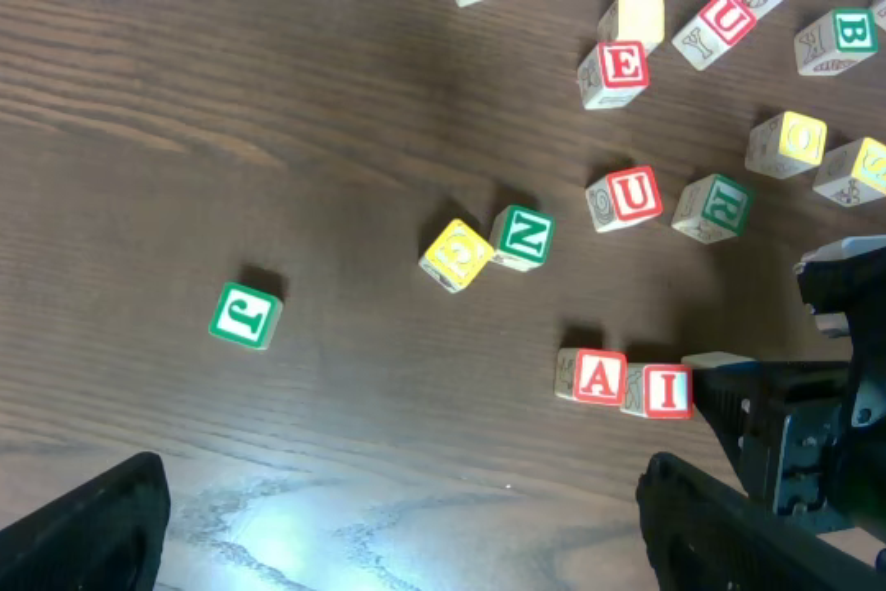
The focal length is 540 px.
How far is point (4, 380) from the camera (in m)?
0.305
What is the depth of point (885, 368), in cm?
21.4
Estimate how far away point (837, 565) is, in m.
0.060
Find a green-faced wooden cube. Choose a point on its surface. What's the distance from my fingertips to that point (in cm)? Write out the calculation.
Where the fingertips would meet: at (393, 484), depth ≈ 9.5 cm
Green-faced wooden cube: at (248, 312), depth ≈ 29.1 cm
Forward = object depth − fingertip depth = 29.1 − 9.5 = 19.6 cm
Right of the fingertips ≈ -8.1 cm
Down from the fingertips ≈ -2.4 cm
Distance = √(forward² + right² + down²) = √(19.6² + (-8.1)² + (-2.4)²) = 21.3 cm
